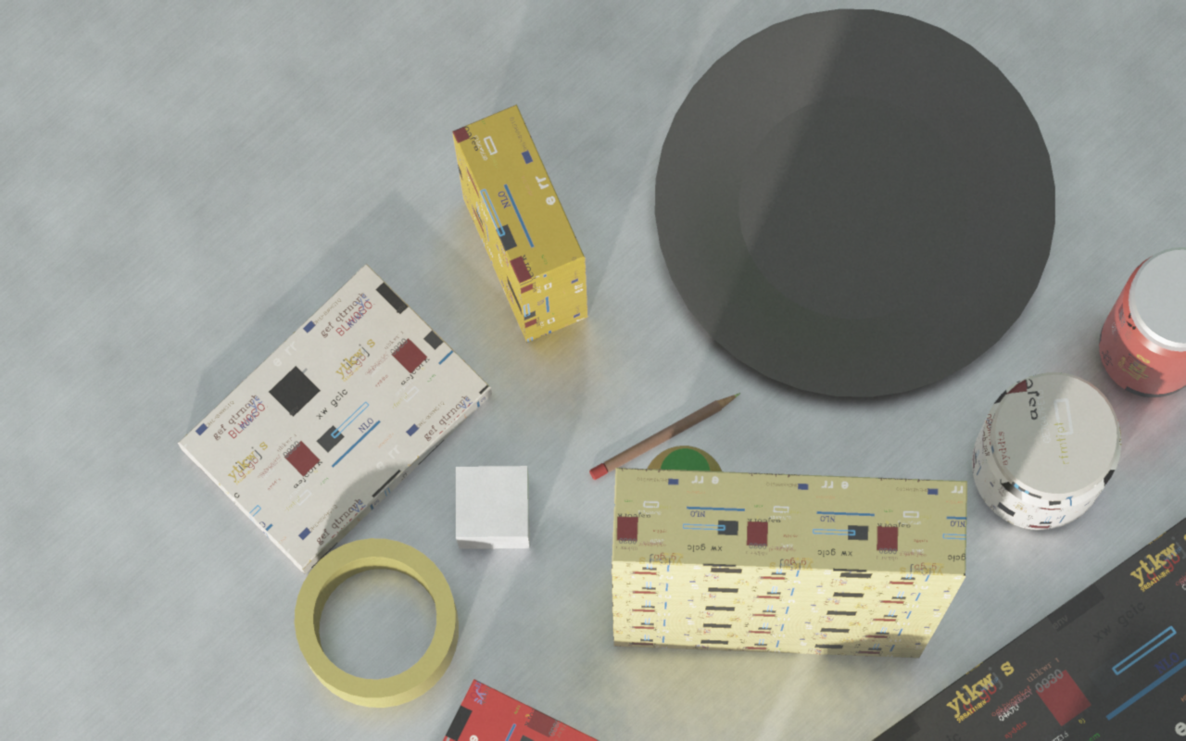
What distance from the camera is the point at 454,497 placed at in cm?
239.0

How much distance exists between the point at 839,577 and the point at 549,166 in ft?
1.548

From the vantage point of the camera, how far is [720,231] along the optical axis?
241.6cm

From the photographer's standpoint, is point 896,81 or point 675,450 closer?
point 675,450

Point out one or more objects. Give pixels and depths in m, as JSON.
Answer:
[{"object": "plate", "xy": [855, 203], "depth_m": 2.423}]

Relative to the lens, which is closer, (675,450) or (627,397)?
(675,450)

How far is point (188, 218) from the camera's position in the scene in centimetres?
242.9

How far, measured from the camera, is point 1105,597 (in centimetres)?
231.4

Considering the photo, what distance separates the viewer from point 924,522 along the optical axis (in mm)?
2049

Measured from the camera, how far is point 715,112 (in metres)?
2.426

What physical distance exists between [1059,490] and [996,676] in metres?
0.122

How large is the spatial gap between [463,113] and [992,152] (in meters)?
0.341

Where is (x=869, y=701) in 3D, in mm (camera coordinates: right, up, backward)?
(172, -206, -2361)

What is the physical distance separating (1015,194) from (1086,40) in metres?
0.118

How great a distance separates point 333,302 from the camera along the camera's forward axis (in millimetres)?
2392

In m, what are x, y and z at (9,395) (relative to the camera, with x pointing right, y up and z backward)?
(-0.370, -0.016, -2.406)

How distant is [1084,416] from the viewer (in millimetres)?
2291
